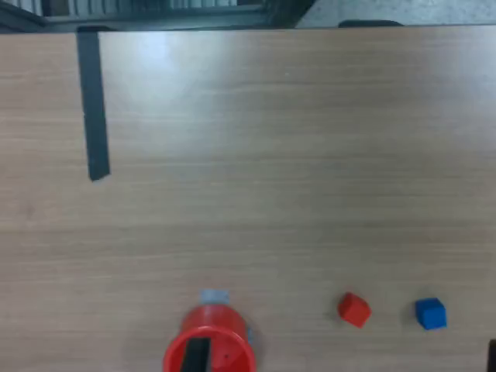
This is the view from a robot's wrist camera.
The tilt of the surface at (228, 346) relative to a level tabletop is 2 degrees.
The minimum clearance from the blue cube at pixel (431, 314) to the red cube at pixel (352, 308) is 60 millimetres.
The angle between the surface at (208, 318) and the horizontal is 82 degrees.
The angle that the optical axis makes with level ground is 79 degrees.
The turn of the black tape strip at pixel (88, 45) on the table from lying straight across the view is 89 degrees.
